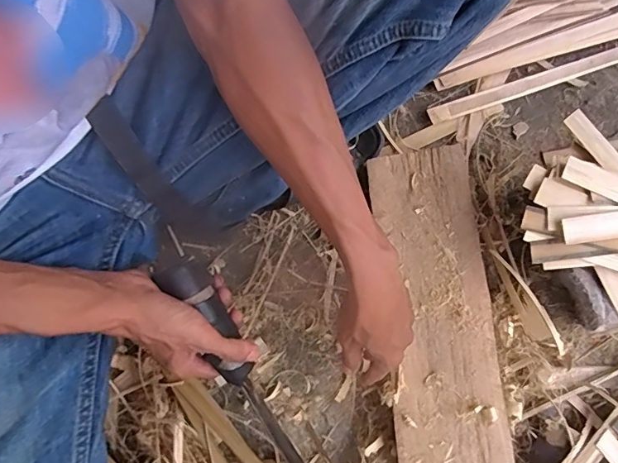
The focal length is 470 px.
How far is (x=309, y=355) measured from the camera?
596 millimetres

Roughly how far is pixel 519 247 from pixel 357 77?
1.159 feet

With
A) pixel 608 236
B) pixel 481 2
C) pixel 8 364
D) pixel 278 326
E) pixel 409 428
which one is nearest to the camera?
pixel 481 2

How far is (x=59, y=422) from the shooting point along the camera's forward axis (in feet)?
1.358

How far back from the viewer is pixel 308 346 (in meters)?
0.599

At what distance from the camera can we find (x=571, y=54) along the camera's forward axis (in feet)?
2.060

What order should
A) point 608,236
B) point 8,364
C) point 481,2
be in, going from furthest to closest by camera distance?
point 608,236 > point 8,364 > point 481,2

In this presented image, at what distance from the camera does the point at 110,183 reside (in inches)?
16.50

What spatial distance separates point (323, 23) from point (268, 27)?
5.5 cm

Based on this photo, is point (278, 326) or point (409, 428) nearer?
point (409, 428)

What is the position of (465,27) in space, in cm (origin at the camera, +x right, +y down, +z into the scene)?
(11.9, -15.5, 34.1)

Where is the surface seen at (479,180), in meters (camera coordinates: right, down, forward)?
(0.233, -0.069, 0.609)

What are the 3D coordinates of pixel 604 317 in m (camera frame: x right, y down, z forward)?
(0.323, 0.095, 0.467)

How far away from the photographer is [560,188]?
17.94 inches

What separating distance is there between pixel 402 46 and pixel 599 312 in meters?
0.358

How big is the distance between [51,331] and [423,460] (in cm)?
37.9

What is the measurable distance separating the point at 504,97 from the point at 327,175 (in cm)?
40.6

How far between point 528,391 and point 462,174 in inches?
10.94

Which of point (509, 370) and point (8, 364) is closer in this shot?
point (8, 364)

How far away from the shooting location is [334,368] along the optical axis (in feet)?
1.935

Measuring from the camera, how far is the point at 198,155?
0.418 metres

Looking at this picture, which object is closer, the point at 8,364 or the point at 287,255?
the point at 8,364

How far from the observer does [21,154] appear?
1.081ft
